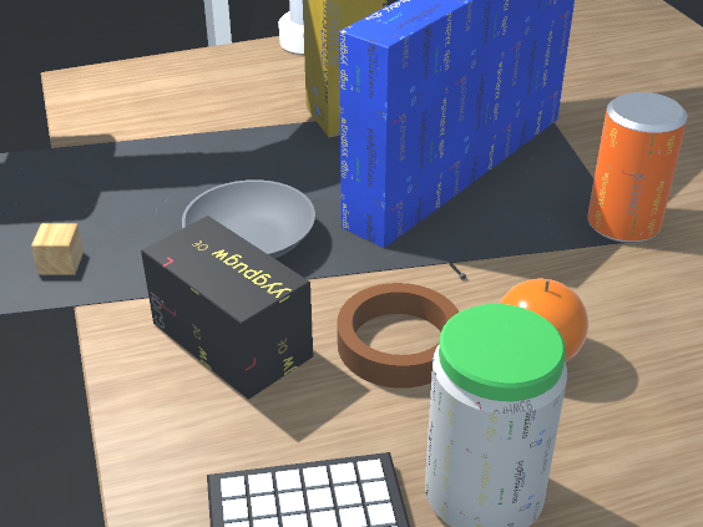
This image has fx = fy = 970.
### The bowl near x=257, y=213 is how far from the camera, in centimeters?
93.3 centimeters

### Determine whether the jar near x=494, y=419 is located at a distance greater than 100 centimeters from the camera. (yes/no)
no

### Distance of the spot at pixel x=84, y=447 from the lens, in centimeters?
184.3 centimeters

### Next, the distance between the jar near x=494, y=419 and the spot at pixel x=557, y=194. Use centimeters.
43.8 centimeters

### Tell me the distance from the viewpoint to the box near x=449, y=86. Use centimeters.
87.2 centimeters

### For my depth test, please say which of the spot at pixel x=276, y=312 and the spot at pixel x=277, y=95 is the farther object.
the spot at pixel x=277, y=95

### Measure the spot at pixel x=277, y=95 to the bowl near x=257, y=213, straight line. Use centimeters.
25.2 centimeters

